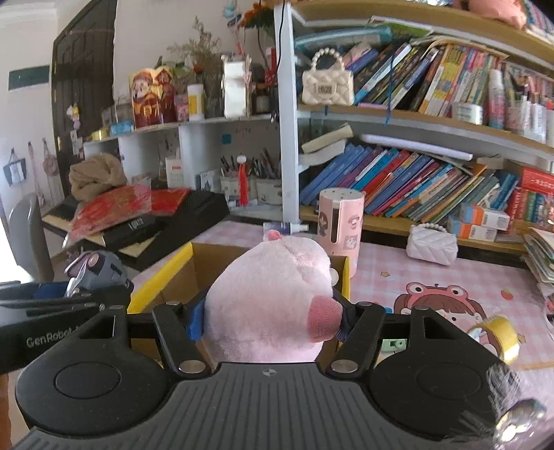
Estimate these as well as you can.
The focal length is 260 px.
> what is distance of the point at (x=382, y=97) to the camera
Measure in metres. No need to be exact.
about 0.53 m
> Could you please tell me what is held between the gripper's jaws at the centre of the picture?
A pink plush toy
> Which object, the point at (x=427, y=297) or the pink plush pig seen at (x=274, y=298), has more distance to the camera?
the point at (x=427, y=297)
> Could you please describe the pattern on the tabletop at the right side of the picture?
It has a pale pink checked pattern.
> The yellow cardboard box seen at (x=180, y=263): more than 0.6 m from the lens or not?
no
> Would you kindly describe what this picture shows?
A black gripper holds a pink plush toy in front of an open box on a cluttered table, with shelves of books and other items behind it.
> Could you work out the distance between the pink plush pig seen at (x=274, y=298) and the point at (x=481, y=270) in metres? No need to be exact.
about 0.61 m
